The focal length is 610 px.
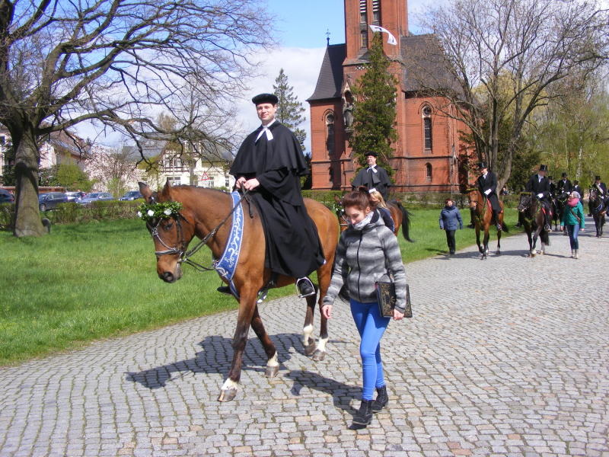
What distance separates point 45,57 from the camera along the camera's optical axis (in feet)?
72.2

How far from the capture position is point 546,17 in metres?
32.2

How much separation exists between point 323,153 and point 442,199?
19981 mm

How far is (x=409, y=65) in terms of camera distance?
3650 cm

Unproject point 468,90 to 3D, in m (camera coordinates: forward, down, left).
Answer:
(35.31, -7.99, -9.49)

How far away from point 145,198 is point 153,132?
788 inches

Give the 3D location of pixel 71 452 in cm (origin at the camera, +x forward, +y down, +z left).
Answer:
(459, 168, 175)

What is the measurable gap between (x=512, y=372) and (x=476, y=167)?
177 feet

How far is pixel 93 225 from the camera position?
30.3 metres

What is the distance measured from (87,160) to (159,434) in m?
28.9

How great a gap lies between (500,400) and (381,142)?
55.4 m

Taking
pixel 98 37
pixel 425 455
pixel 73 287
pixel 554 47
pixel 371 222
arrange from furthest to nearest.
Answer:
pixel 554 47
pixel 98 37
pixel 73 287
pixel 371 222
pixel 425 455

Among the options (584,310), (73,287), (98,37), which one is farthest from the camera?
(98,37)

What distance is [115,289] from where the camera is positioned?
12719mm

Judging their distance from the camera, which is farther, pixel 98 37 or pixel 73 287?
pixel 98 37

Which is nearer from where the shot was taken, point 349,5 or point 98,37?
point 98,37

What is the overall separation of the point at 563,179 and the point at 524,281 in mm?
12369

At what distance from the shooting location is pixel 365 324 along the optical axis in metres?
5.32

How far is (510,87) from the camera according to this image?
37.9m

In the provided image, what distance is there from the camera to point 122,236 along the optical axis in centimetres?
2466

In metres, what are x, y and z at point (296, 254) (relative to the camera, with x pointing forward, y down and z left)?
(6.23, 0.26, 0.08)

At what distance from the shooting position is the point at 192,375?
21.4ft

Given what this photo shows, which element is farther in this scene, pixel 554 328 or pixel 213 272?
pixel 213 272
